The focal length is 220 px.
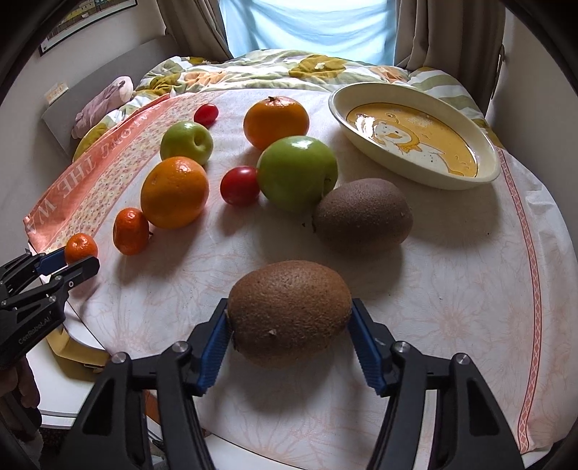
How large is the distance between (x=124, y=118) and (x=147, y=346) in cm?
108.2

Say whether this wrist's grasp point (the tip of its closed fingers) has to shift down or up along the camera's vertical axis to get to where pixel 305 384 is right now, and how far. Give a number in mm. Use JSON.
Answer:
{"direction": "down", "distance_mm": 39}

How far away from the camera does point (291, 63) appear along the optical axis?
0.767 meters

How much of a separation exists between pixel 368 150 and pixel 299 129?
0.062m

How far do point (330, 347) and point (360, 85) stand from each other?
0.945 ft

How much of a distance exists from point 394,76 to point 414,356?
3.786 feet

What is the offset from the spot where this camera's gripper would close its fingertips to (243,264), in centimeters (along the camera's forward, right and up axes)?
(1.5, -3.1, 2.5)

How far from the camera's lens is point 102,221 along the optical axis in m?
0.185

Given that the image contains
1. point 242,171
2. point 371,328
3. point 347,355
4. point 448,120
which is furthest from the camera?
point 448,120

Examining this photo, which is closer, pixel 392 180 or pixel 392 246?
pixel 392 246

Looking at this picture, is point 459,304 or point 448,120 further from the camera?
point 448,120

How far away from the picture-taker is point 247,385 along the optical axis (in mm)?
105

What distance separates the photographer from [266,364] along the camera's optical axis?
93 mm

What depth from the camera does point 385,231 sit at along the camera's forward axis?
4.59 inches

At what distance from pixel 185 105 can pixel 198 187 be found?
29.6 centimetres

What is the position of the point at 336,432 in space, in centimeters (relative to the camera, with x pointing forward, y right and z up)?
(8.7, 2.5, -10.1)

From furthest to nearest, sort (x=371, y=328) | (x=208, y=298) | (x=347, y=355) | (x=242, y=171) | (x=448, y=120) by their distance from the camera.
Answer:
(x=448, y=120) > (x=242, y=171) > (x=208, y=298) > (x=347, y=355) > (x=371, y=328)

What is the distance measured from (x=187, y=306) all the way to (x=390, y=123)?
10.75 inches

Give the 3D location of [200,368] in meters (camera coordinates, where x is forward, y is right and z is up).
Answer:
(0.067, -0.032, -0.044)

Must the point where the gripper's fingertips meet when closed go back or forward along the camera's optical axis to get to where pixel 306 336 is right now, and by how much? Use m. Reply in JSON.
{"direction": "back", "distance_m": 0.041}

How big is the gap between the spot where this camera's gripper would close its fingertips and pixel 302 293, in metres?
0.039

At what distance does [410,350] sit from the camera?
0.070 meters

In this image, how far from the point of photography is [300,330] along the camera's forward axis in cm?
8.8

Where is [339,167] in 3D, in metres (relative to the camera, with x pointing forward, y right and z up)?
(0.182, 0.043, 0.069)

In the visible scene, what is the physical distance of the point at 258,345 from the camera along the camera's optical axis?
0.088 m

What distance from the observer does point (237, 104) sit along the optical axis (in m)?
0.273

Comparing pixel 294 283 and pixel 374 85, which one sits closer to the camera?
pixel 294 283
